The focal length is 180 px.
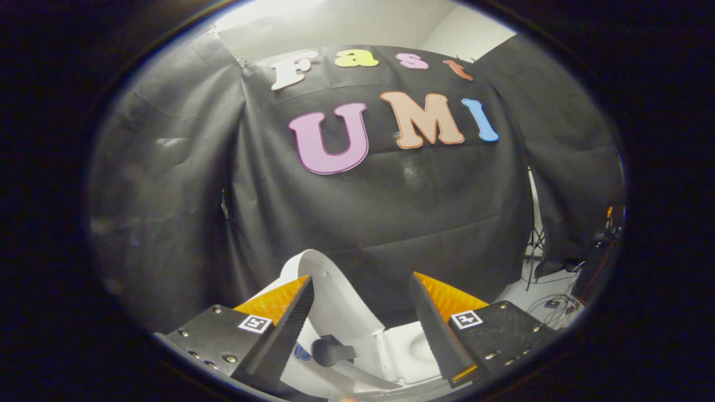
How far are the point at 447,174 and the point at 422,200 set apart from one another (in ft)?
0.545

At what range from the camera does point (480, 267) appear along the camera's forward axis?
2.153ft

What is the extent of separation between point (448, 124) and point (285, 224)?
814mm

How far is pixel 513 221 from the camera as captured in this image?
2.228 ft

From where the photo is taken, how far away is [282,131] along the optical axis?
0.609m

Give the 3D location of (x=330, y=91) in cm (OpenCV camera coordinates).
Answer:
(-12.9, -56.6, 61.1)

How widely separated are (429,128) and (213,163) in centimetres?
81.0

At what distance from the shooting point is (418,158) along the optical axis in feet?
2.133

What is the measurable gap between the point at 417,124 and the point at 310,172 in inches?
18.68

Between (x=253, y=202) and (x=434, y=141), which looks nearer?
(x=253, y=202)

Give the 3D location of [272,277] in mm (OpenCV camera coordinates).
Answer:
(-307, 274, 533)

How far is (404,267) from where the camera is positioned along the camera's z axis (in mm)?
636

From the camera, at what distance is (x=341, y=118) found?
24.53 inches

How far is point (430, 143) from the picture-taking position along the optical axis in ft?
2.143

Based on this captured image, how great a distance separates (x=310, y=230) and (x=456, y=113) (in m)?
0.876

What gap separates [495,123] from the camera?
69.9 centimetres

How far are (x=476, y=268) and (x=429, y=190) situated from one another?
1.523ft

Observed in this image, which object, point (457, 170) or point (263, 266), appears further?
point (457, 170)

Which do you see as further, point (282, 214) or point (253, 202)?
point (282, 214)

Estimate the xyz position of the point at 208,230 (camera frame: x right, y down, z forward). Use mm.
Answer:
(-468, 79, 408)

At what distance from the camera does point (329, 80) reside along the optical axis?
60.7 cm
